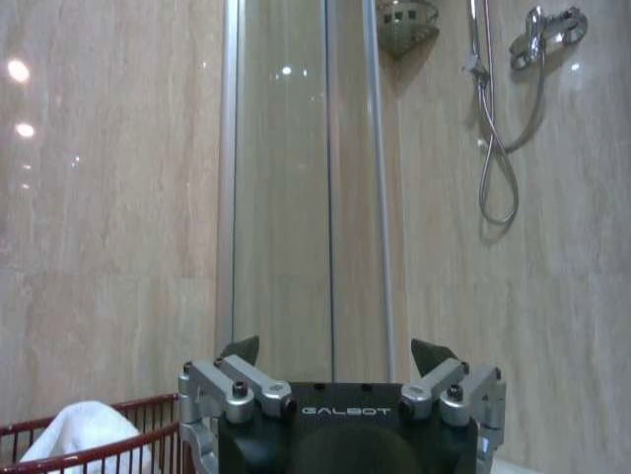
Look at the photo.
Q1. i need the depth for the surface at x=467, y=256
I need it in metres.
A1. I'd estimate 1.215 m.

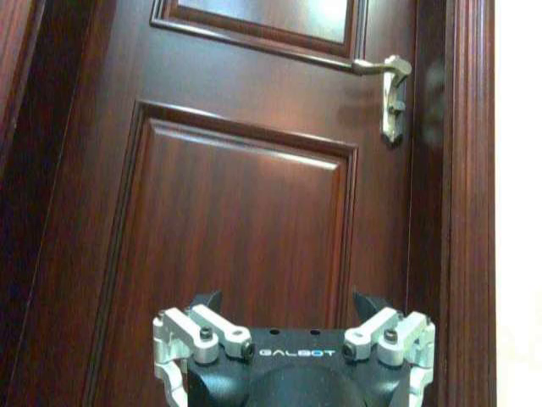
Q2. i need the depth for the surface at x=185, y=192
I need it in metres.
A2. I'd estimate 0.532 m.

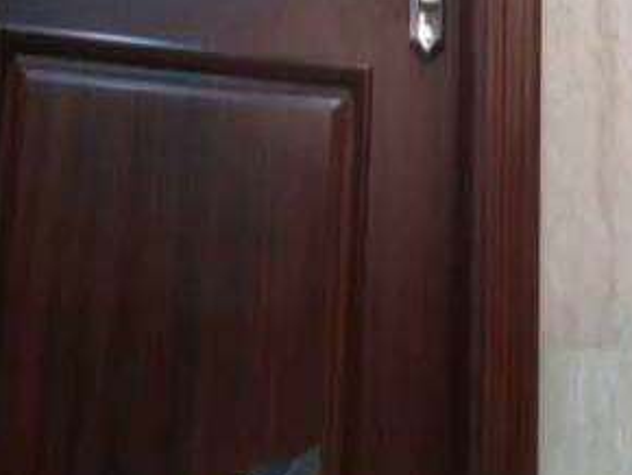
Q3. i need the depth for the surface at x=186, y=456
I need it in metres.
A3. I'd estimate 0.865 m.

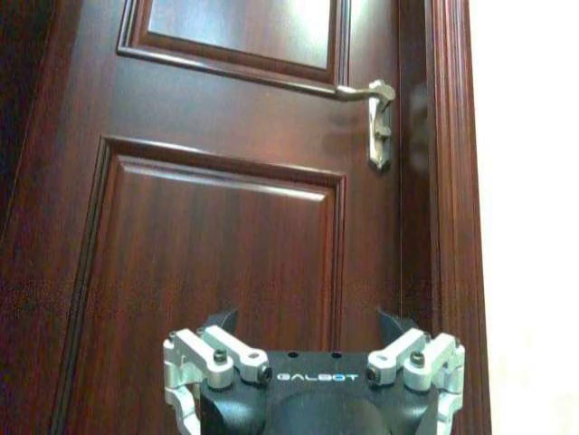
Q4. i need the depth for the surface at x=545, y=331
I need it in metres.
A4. I'd estimate 0.481 m.

